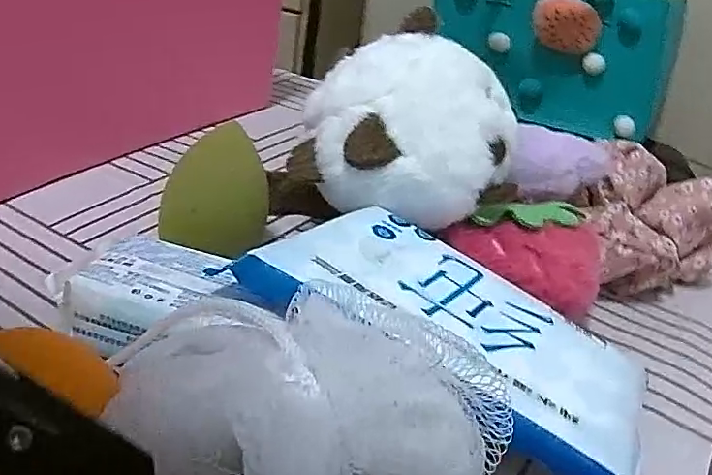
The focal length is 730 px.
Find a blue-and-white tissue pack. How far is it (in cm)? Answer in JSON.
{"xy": [575, 392], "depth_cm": 20.0}
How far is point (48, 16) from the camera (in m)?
0.279
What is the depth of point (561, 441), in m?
0.182
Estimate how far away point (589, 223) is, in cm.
27.0
